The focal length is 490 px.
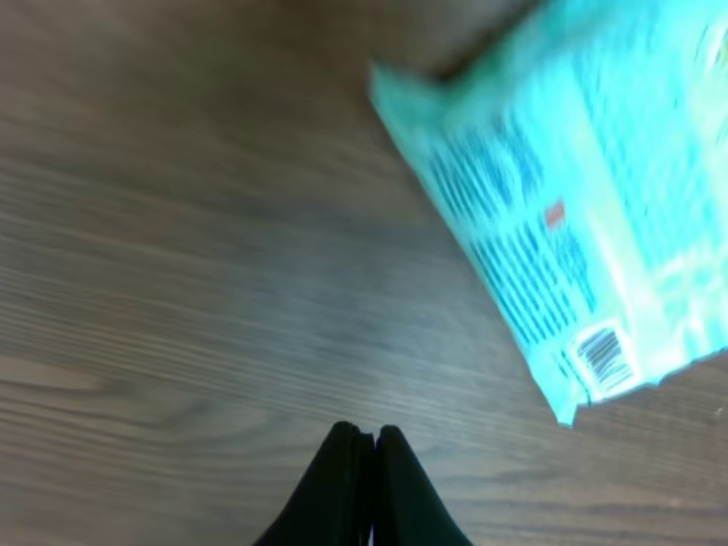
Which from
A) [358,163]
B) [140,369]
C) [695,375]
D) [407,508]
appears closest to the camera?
[407,508]

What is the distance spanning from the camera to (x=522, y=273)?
0.136 m

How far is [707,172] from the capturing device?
0.116m

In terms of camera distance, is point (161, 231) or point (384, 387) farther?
point (384, 387)

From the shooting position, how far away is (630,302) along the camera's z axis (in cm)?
13.6

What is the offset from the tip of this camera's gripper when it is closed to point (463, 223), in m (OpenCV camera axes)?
(0.028, -0.047, 0.041)

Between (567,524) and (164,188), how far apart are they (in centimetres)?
20.6

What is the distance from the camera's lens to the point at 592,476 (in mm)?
192

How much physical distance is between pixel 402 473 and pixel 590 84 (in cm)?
9.2

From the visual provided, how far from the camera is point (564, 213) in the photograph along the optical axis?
124mm

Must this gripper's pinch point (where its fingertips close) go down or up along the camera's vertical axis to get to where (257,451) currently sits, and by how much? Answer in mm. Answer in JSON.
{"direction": "down", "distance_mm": 40}

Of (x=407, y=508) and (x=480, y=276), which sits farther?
(x=480, y=276)

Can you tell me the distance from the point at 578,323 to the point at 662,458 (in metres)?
0.086

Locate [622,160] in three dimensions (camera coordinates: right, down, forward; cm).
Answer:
(6.1, -2.7, 11.6)

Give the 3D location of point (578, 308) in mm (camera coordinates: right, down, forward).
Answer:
(61, 10, 139)

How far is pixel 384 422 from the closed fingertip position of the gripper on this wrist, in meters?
0.097

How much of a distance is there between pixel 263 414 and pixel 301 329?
4.6cm

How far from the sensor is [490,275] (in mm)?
142

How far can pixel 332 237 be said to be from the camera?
153 mm

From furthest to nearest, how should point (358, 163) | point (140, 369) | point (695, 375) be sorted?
point (140, 369) > point (695, 375) > point (358, 163)

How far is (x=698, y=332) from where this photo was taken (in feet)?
0.467

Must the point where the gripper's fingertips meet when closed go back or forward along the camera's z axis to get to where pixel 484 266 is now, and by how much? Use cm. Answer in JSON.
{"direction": "forward", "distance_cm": 4.6}

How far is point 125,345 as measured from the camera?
182 millimetres

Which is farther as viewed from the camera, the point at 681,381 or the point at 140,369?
the point at 140,369

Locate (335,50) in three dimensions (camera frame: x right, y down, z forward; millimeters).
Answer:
(-7, -57, 127)

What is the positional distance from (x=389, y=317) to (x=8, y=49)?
0.441ft

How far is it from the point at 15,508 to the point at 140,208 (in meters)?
0.191
